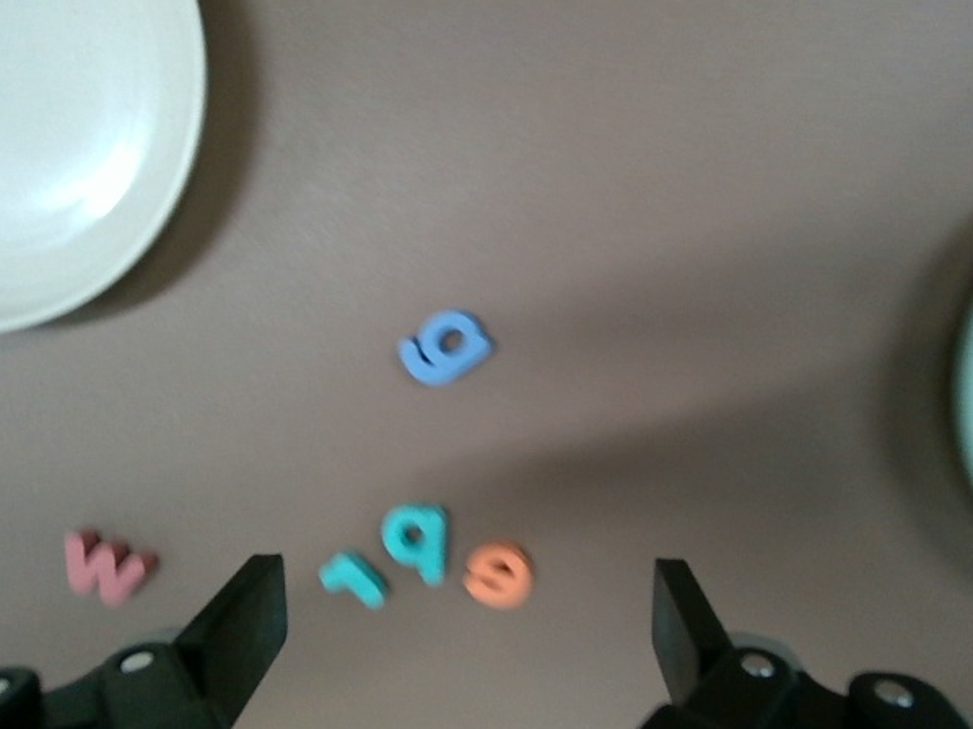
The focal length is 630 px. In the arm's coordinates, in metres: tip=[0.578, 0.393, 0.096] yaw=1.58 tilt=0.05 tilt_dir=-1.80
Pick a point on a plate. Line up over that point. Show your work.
Plate: at (98, 39)
Spot straight below the gripper: (500, 459)
Error right in the image ~ -0.150 m
Error up in the image ~ 0.170 m
Image right, in the arm's axes = (cos(yaw), sin(yaw)) = (cos(1.58), sin(1.58)) = (-0.009, 1.000)
Image up, in the arm's axes = (-sin(yaw), cos(yaw)) = (-1.000, -0.009)
Move = error right * image right + error up * image up = -0.150 * (-0.009, 1.000) + 0.170 * (-1.000, -0.009) = (-0.169, -0.152) m
Goal = tip + move = (0.578, 0.393) + (-0.169, -0.152) = (0.409, 0.241) m
Length of the move = sqrt((-0.169)**2 + (-0.152)**2) = 0.227 m
Lined up before the move (within 0.02 m)? 0.227 >= 0.02, so no
